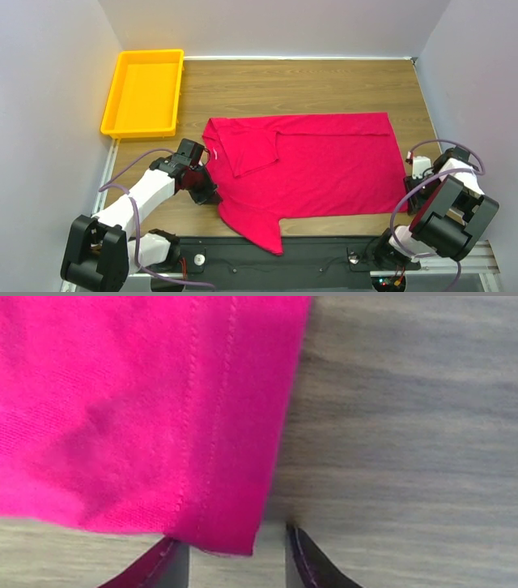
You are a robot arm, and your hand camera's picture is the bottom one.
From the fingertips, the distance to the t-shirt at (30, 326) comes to 0.08 m.
